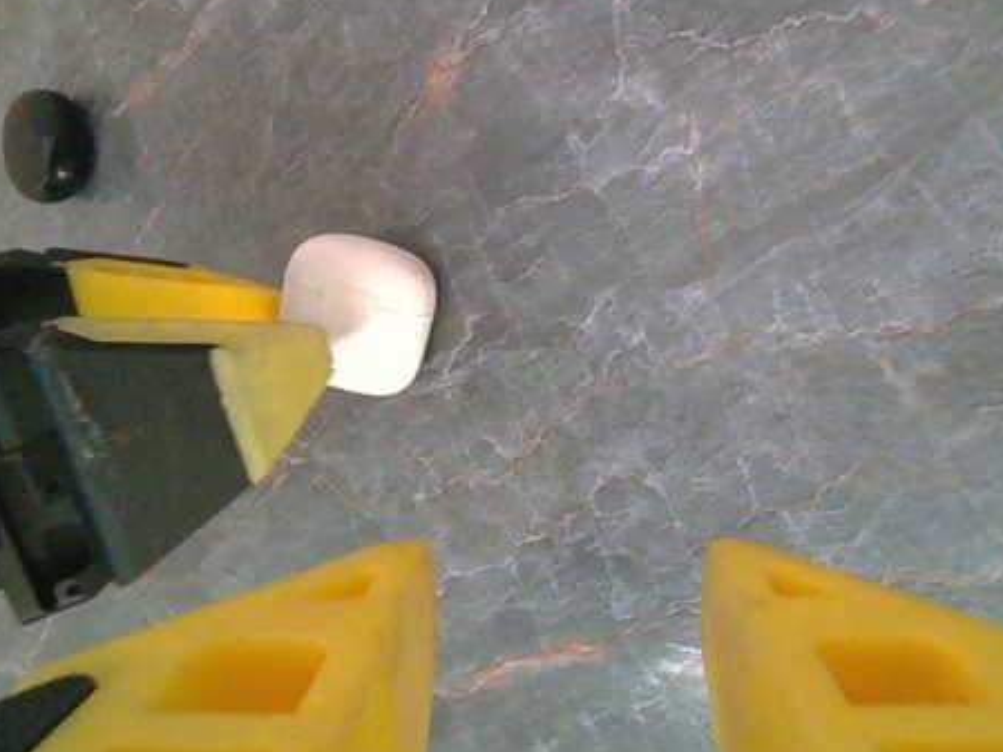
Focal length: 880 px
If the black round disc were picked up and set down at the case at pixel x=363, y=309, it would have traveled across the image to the right.
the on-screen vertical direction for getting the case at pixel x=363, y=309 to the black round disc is up
